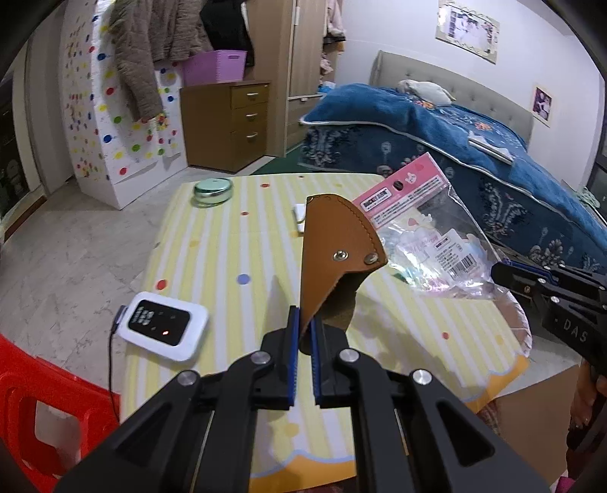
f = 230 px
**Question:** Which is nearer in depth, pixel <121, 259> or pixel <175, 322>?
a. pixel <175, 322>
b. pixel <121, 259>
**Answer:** a. pixel <175, 322>

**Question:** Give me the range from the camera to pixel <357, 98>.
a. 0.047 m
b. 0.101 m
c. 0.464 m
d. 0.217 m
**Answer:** c. 0.464 m

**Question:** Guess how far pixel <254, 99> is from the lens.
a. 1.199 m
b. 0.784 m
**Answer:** a. 1.199 m

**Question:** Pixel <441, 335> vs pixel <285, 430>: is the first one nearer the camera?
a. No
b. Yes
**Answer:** a. No

